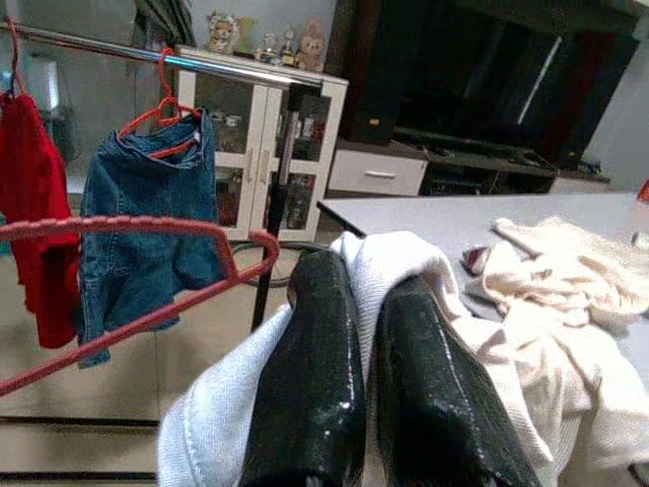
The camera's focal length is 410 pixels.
> Work out how far pixel (643, 276) is from the camera's viewpoint. Report lengths in inches. Just the number.
25.1
> Work out how far pixel (598, 437) is from the camera's viewpoint. Report lengths in inches. Just the number.
15.8
> Work out how far pixel (160, 242) is from the camera's viewpoint. Report lengths in inches. Just the number.
27.8
> Work out how far pixel (71, 252) is from the camera's viewpoint. Report lengths in inches. Just the number.
27.8
> Work out how far pixel (541, 353) is from the camera's viewpoint. Report lengths in inches. Just the number.
18.0
> Work out how far pixel (584, 446) is from the camera's viewpoint. Report lengths in inches. Just the number.
16.2
